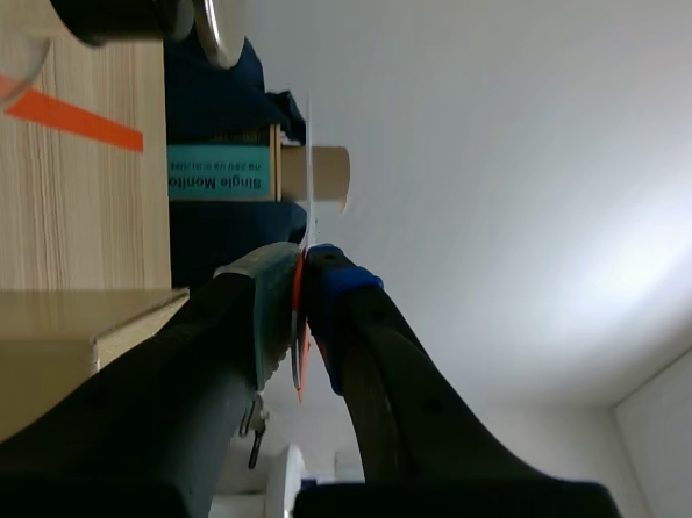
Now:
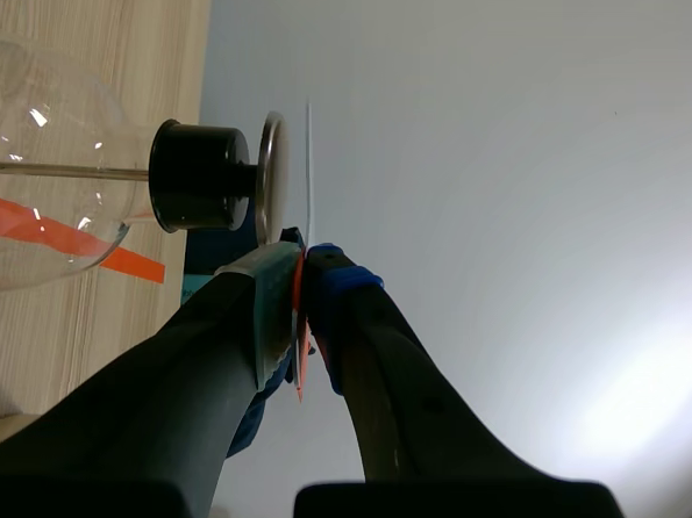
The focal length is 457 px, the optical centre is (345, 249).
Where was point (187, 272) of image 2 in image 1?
[171, 141]
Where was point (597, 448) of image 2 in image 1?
[591, 310]
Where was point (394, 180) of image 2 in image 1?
[396, 35]
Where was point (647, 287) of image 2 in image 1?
[663, 150]
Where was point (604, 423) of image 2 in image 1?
[601, 287]
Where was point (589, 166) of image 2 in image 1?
[617, 10]
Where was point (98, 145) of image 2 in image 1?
out of view
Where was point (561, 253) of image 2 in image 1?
[575, 115]
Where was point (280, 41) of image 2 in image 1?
out of view
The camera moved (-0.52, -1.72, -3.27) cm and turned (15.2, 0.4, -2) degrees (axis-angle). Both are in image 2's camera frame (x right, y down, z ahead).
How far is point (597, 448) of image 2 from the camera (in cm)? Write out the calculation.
Same point in image 1: (591, 310)
Lens distortion: small
Corrected for the turn = (591, 310) rotated by (-15.2, -0.4, 2) degrees = (601, 450)
Disparity in x = 601 - 597 = 4 px, too small to triangulate
Depth: about 158.3 cm
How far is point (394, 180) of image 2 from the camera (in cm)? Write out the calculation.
Same point in image 1: (396, 35)
Lens distortion: small
Corrected for the turn = (396, 35) rotated by (-15.2, -0.4, 2) degrees = (394, 171)
Disparity in y = 171 - 180 = -9 px, too small to triangulate
Depth: about 99.3 cm
